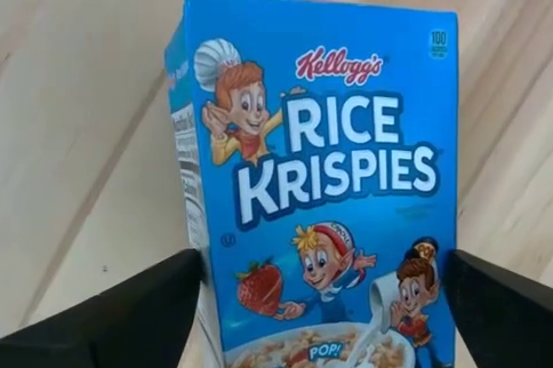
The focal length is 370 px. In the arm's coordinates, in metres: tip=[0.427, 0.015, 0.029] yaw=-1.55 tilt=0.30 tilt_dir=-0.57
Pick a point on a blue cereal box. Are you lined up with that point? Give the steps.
Blue cereal box: pixel (318, 213)
Where the gripper would land: (324, 266)
Gap right in the picture ≈ -0.006 m
Gap up in the picture ≈ 0.018 m
Picture right, in the arm's axes = (cos(yaw), sin(yaw)) = (cos(-1.55), sin(-1.55)) = (0.021, -1.000)
Picture up, in the arm's axes = (-sin(yaw), cos(yaw)) = (1.000, 0.021)
Move = gap right · picture right + gap up · picture up = -0.006 · (0.021, -1.000) + 0.018 · (1.000, 0.021) = (0.018, 0.006) m
New position = tip + move = (0.427, 0.015) + (0.018, 0.006) = (0.445, 0.021) m
Distance to move = √(0.018² + 0.006²) = 0.019 m
Lined up (within 0.02 m)? 0.019 < 0.02, so yes
